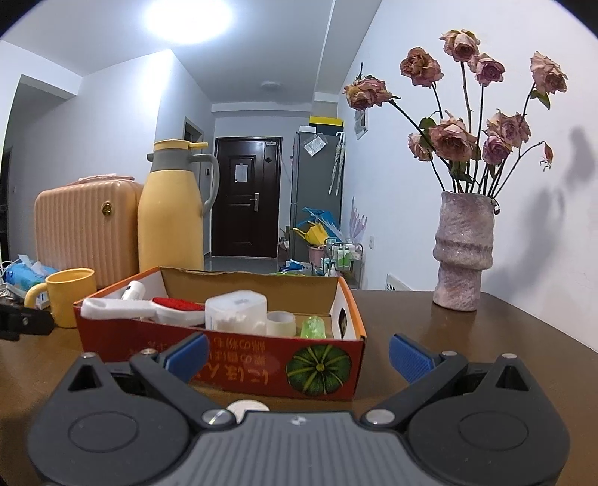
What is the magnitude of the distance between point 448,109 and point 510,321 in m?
0.832

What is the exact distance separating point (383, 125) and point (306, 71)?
2093 millimetres

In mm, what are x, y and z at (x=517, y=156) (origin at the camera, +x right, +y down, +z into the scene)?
(556, -291, 506)

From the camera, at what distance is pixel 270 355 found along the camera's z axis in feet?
0.784

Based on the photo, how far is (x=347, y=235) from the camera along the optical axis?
263.7 cm

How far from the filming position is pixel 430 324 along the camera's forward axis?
446 mm

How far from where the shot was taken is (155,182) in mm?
463

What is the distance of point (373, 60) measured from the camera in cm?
166.2

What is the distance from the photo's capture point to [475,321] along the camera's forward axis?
45.5cm

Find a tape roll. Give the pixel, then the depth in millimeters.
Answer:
[280,322], 378 millimeters

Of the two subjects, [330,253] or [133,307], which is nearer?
[133,307]

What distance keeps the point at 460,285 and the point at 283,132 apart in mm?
4570

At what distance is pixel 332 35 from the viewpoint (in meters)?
1.881

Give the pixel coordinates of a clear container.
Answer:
(236, 312)

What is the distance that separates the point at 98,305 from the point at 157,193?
12.94 inches

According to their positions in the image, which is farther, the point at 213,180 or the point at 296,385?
the point at 213,180

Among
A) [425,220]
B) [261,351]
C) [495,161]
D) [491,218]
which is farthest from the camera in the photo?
[425,220]

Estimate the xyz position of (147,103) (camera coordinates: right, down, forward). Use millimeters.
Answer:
(-1609, -1757, 2220)

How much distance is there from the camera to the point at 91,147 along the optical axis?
225.2 centimetres
